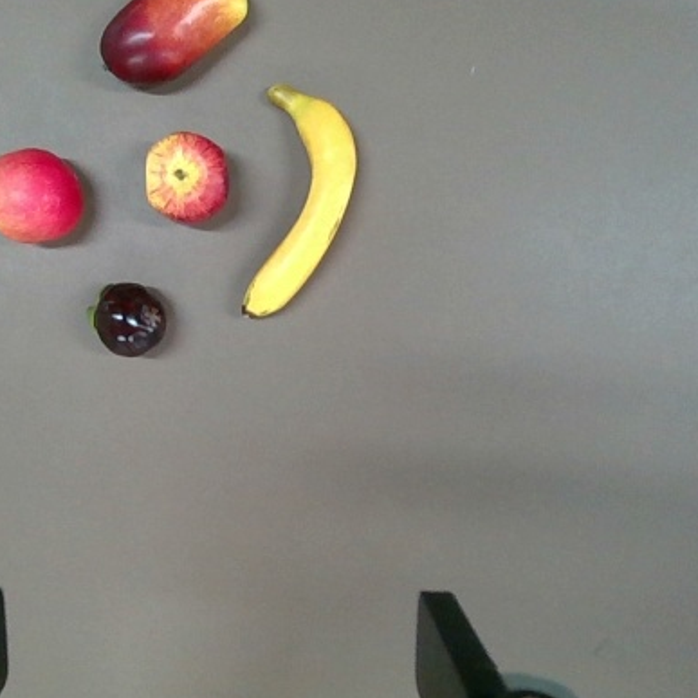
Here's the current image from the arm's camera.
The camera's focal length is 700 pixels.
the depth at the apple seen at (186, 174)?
The camera is separated from the apple seen at (186, 174) by 21.1 in.
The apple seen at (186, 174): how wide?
The true width of the apple seen at (186, 174) is 2.4 in.
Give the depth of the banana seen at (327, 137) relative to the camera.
From the lens, the banana seen at (327, 137) is about 21.9 in away.
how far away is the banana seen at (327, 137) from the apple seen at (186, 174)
The apple seen at (186, 174) and the banana seen at (327, 137) are 4.6 in apart.
